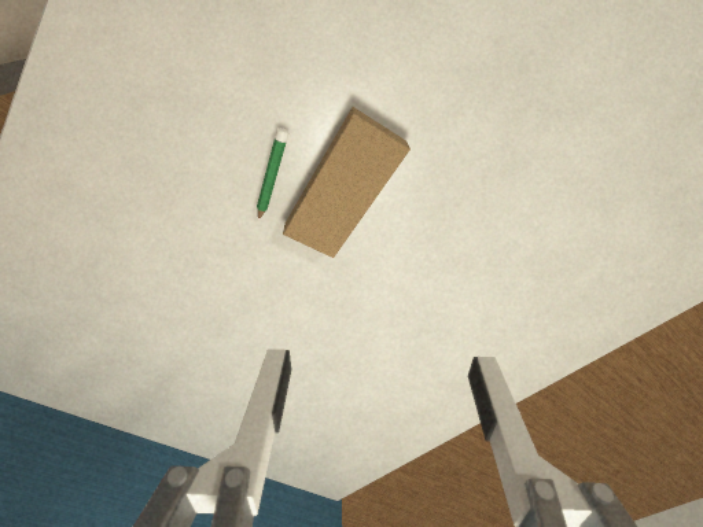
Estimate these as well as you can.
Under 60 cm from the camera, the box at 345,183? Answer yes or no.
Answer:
yes
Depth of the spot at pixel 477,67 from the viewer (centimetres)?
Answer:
Looks like 30.3 cm.
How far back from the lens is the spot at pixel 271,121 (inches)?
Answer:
The depth is 12.7 in.
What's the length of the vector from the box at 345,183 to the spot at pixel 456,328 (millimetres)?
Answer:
261 mm
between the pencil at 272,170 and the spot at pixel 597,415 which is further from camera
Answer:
I'd go with the spot at pixel 597,415.
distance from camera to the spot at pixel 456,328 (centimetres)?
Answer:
48.4 cm.
